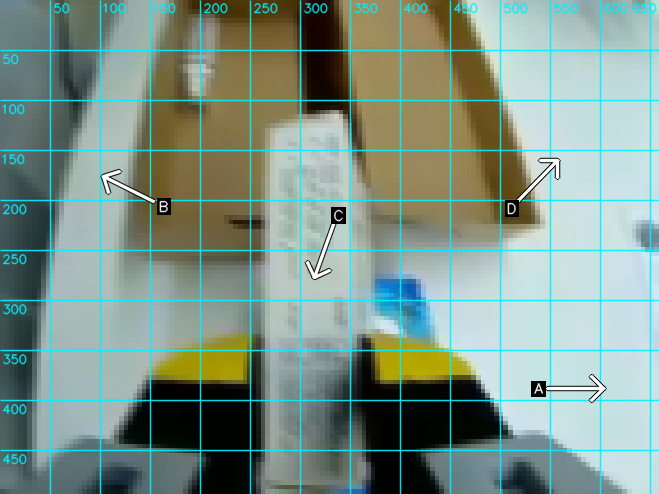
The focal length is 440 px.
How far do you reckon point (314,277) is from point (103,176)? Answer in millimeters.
318
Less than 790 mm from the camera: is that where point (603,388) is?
yes
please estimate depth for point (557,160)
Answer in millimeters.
423
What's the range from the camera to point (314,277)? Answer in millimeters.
124
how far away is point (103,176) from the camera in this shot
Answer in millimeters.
362
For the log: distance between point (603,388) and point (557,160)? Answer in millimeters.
243
